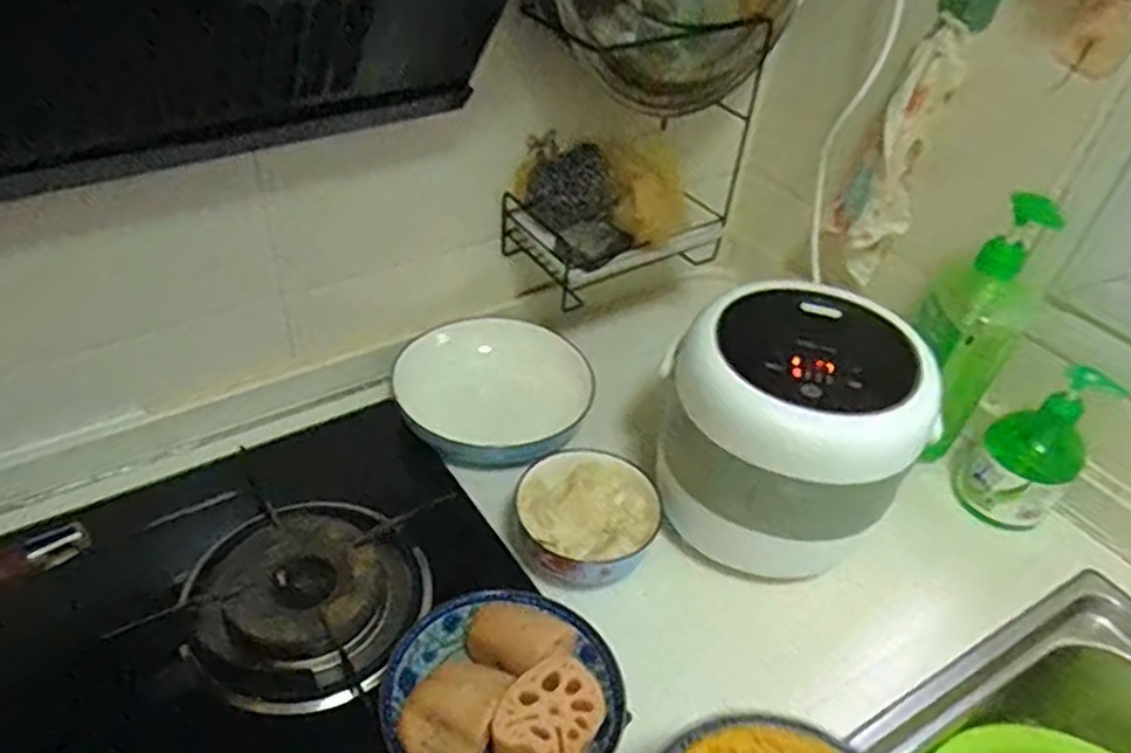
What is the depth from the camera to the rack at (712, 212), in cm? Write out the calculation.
Edge pixels: (563, 34), (563, 312)
Real size across the view ≈ 27.5 cm
Size in the image = 312 - 34 = 278 px
Focal length ≈ 790 px
Depth = focal length * real size / size in the image = 790 * 27.5 / 278 = 78.1 cm
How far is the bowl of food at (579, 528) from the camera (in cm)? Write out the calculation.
Edge pixels: (512, 519), (662, 519)
Real size across the view ≈ 12.7 cm
Size in the image = 662 - 512 = 150 px
Depth = focal length * real size / size in the image = 790 * 12.7 / 150 = 66.9 cm
